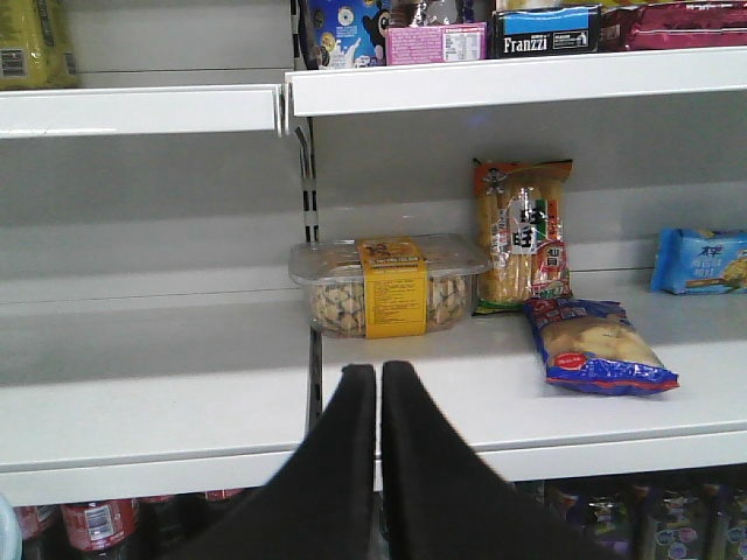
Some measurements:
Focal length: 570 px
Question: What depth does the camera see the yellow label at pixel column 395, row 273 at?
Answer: Around 64.3 cm.

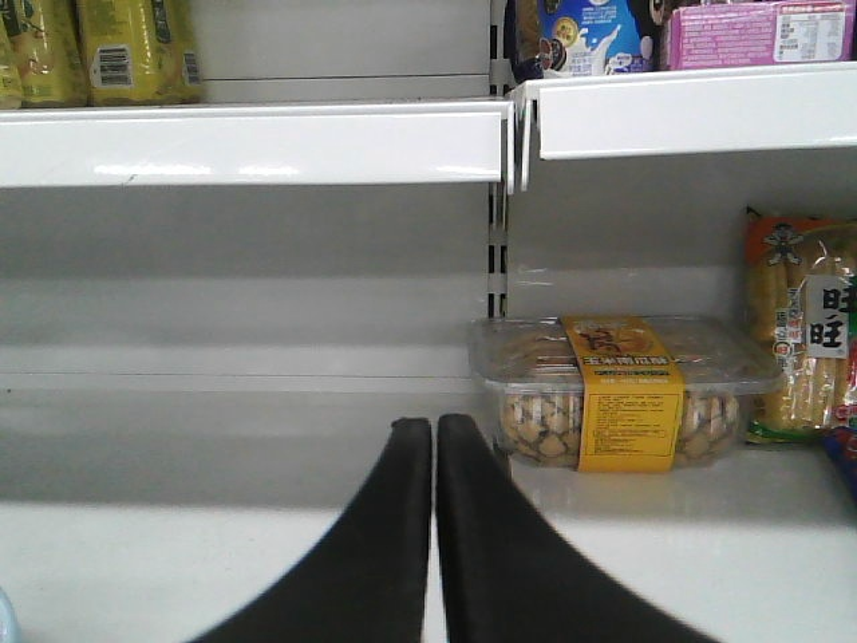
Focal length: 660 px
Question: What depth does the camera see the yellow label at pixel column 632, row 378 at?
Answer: Around 49.4 cm.

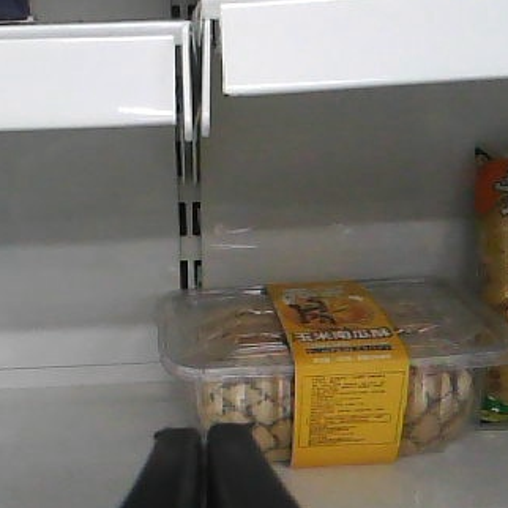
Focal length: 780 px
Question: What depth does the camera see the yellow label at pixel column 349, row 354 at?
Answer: Around 49.2 cm.

